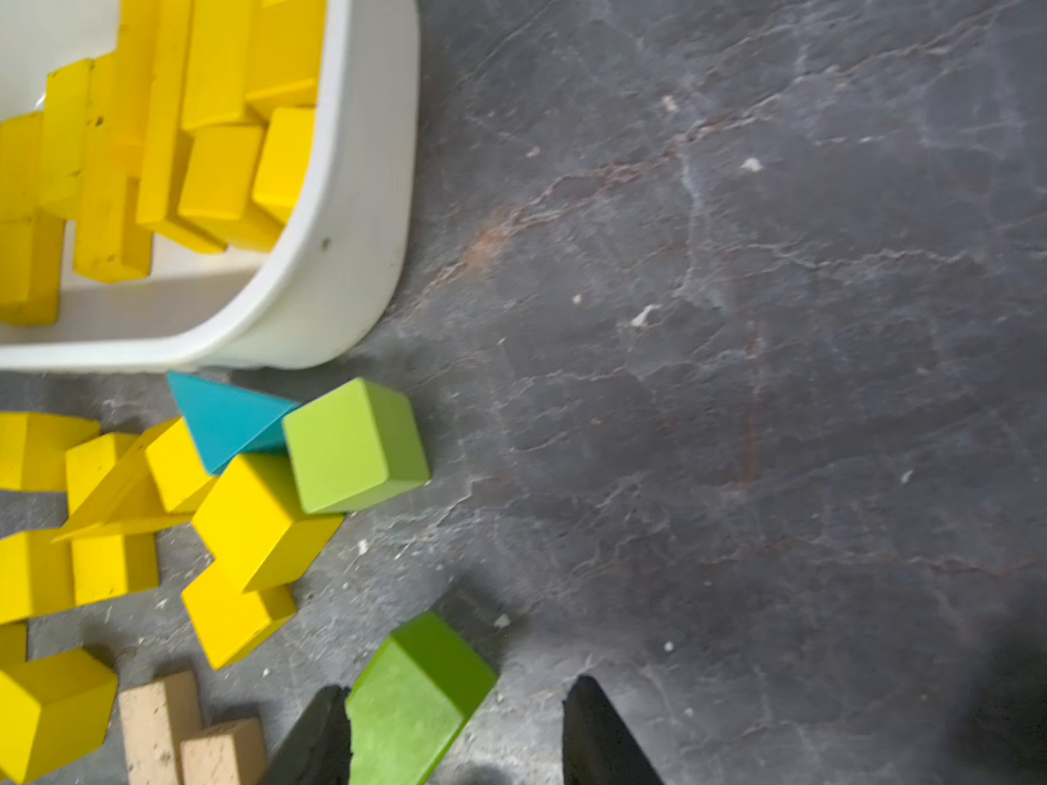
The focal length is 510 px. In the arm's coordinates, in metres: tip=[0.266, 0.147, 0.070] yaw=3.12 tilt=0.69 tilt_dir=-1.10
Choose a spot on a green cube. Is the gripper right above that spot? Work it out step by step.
Green cube: at (354, 443)
Spot straight below the gripper: (528, 645)
Gap right in the picture ≈ -0.042 m
Gap up in the picture ≈ 0.055 m
Picture right, in the arm's axes = (cos(yaw), sin(yaw)) = (cos(3.12), sin(3.12)) = (-1.000, 0.022)
Picture up, in the arm's axes = (-sin(yaw), cos(yaw)) = (-0.022, -1.000)
Move = gap right * picture right + gap up * picture up = -0.042 * (-1.000, 0.022) + 0.055 * (-0.022, -1.000) = (0.041, -0.056) m
Goal = tip + move = (0.266, 0.147) + (0.041, -0.056) = (0.307, 0.091) m
Distance to move = sqrt(0.041^2 + (-0.056)^2) = 0.069 m
Lined up (within 0.02 m)? 0.069 >= 0.02, so no
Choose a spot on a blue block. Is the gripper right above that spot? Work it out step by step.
Blue block: at (233, 418)
Spot straight below the gripper: (528, 645)
Gap right in the picture ≈ -0.087 m
Gap up in the picture ≈ 0.064 m
Picture right, in the arm's axes = (cos(yaw), sin(yaw)) = (cos(3.12), sin(3.12)) = (-1.000, 0.022)
Picture up, in the arm's axes = (-sin(yaw), cos(yaw)) = (-0.022, -1.000)
Move = gap right * picture right + gap up * picture up = -0.087 * (-1.000, 0.022) + 0.064 * (-0.022, -1.000) = (0.086, -0.066) m
Goal = tip + move = (0.266, 0.147) + (0.086, -0.066) = (0.352, 0.081) m
Distance to move = sqrt(0.086^2 + (-0.066)^2) = 0.108 m
Lined up (within 0.02 m)? 0.108 >= 0.02, so no
